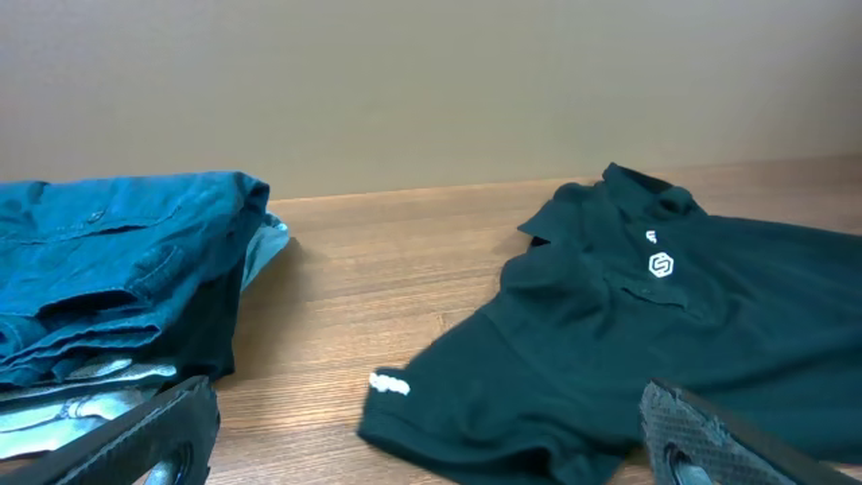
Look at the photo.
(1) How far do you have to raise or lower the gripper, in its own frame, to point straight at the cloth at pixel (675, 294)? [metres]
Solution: Down: 0.135 m.
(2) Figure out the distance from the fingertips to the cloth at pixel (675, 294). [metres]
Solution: 0.357 m.
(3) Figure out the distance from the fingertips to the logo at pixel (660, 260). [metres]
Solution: 0.392 m.
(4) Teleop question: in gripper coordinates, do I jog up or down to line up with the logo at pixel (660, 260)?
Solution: Down.
